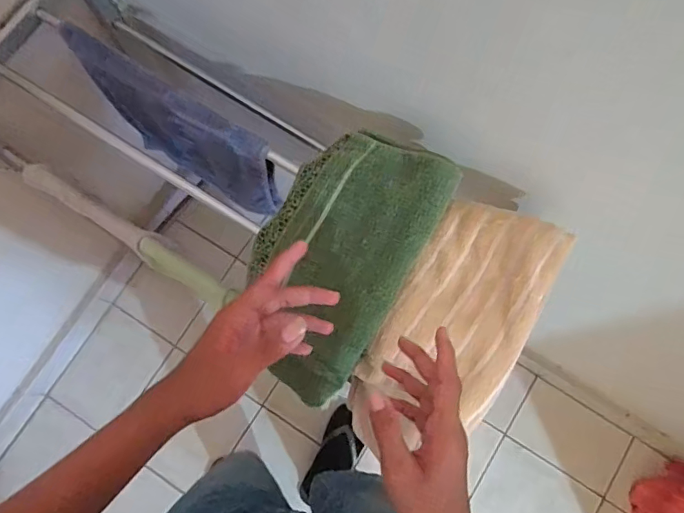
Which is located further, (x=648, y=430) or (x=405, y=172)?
(x=648, y=430)

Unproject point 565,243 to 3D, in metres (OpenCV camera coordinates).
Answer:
(0.258, -0.015, 0.581)

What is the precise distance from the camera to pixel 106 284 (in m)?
1.317

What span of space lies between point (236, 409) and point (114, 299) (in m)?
0.457

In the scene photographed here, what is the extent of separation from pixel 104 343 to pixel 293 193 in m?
1.043

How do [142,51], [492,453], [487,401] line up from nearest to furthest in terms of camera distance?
1. [487,401]
2. [142,51]
3. [492,453]

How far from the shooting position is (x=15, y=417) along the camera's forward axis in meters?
1.251

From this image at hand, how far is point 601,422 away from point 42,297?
4.657ft

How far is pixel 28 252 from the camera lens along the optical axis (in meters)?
1.016

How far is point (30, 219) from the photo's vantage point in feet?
3.177

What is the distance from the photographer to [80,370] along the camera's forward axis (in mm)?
1385

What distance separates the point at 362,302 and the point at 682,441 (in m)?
1.004

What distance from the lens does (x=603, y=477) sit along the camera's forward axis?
1306mm

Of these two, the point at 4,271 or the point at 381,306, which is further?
the point at 4,271

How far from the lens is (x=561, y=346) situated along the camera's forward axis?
4.063ft

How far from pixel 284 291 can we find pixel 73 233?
87.6 centimetres

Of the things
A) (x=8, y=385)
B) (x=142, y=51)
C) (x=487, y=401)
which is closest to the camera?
(x=487, y=401)

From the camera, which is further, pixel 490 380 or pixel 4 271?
pixel 4 271

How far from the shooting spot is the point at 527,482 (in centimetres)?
129.6

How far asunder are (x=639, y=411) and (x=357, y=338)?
3.049 ft

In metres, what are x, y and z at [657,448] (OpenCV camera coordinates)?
(0.772, 0.469, 1.217)

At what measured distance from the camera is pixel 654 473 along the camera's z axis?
1.263 meters

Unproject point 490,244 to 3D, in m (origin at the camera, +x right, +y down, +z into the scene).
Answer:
(0.178, -0.014, 0.602)
